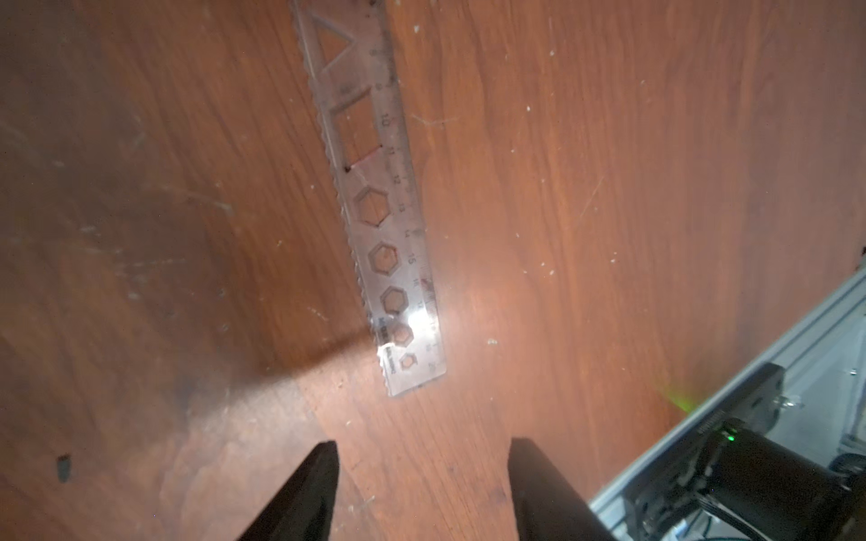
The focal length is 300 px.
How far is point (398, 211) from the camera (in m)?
0.123
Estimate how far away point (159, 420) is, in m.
0.108
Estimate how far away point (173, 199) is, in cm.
9.5
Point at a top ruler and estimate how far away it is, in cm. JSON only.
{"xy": [374, 183], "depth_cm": 11.7}
